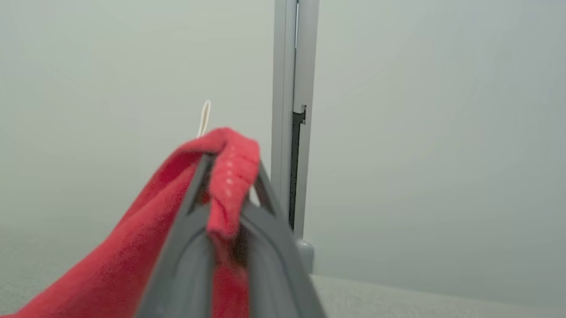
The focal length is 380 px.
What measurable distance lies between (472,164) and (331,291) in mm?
345

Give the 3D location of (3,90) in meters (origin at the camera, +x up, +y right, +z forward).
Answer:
(0.145, -0.593, 0.722)

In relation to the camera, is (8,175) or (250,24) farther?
(8,175)

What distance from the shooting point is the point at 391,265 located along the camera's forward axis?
2.319 ft

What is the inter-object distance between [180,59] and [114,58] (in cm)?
13.5

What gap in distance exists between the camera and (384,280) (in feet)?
2.355

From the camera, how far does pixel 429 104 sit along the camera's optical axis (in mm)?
607

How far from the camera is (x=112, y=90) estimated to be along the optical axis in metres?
0.683

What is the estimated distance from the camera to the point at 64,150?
744 millimetres

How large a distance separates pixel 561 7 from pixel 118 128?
73.8 cm

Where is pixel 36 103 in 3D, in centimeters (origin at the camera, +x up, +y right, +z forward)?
(11.5, -51.2, 71.9)

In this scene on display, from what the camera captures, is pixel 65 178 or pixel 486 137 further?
pixel 65 178

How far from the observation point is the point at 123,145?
71.8 cm

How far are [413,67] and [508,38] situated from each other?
0.429 feet

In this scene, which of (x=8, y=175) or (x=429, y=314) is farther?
(x=8, y=175)

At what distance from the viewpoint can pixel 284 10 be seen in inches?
23.48

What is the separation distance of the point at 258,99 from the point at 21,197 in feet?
2.022

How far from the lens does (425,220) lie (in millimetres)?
670

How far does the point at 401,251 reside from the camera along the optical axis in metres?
0.696

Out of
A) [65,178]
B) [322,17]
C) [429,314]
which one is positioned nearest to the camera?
[429,314]

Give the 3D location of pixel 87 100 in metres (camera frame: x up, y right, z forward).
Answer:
(0.117, -0.387, 0.699)

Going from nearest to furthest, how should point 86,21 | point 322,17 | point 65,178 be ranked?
point 322,17, point 86,21, point 65,178

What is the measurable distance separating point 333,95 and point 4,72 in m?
0.672
